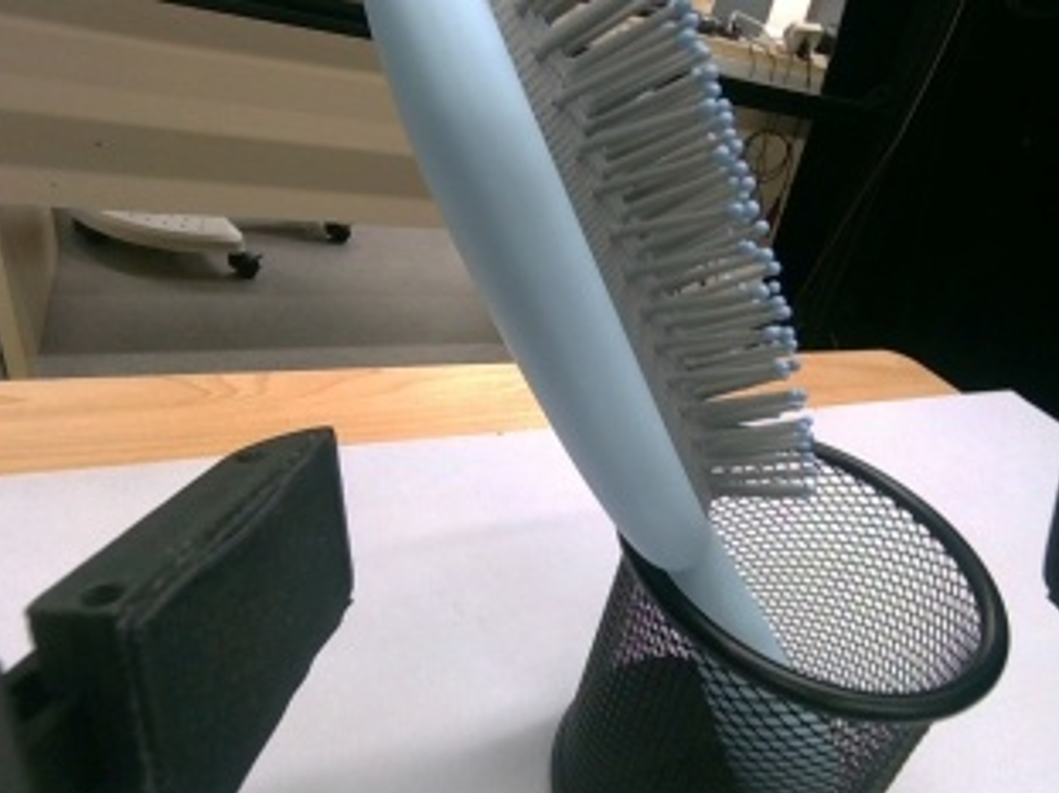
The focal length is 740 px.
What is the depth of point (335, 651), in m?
0.22
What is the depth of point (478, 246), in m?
0.09
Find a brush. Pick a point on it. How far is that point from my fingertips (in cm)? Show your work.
Where the fingertips would meet: pixel (688, 450), depth ≈ 11.2 cm
Brush: pixel (566, 114), depth ≈ 9.3 cm
Forward = object depth - fingertip depth = 9.3 - 11.2 = -1.9 cm
Right of the fingertips ≈ -1.7 cm
Down from the fingertips ≈ -4.4 cm
Total distance = √(forward² + right² + down²) = √((-1.9)² + (-1.7)² + (-4.4)²) = 5.1 cm
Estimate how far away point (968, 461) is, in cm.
43.6
